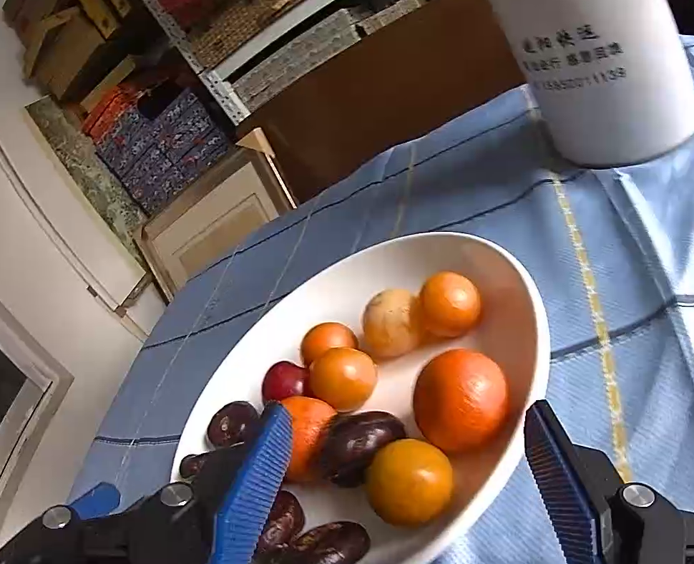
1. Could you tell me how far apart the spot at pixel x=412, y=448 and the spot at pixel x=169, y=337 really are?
It comes to 51.0 centimetres.
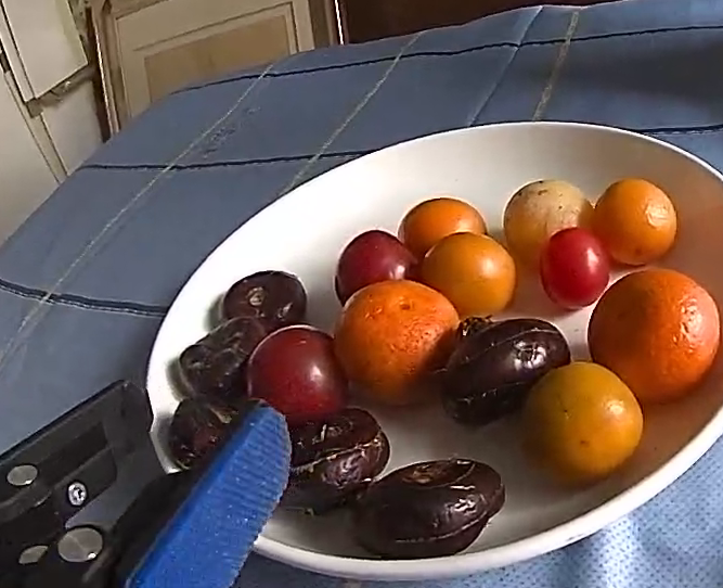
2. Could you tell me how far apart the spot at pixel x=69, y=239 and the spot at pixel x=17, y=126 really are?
It comes to 103.5 centimetres.
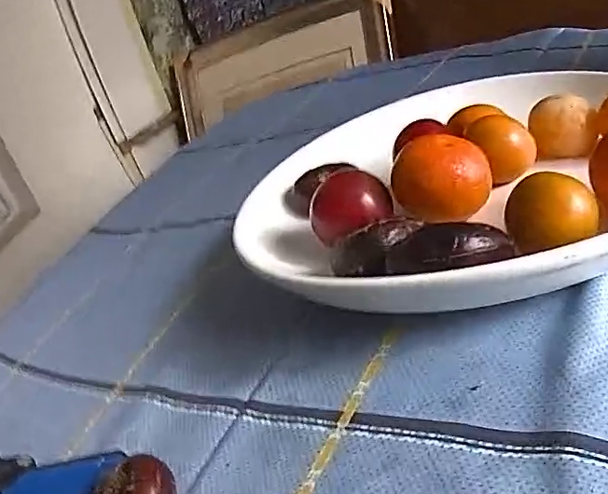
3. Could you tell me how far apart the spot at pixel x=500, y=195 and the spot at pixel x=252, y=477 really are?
It comes to 18.5 centimetres.
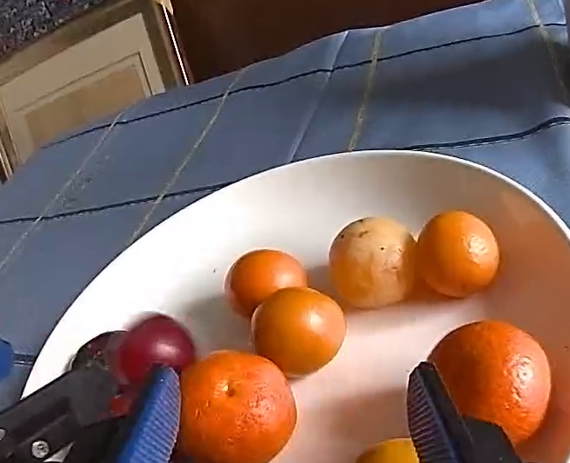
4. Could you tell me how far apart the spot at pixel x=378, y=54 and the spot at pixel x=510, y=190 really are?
It comes to 30.1 centimetres.
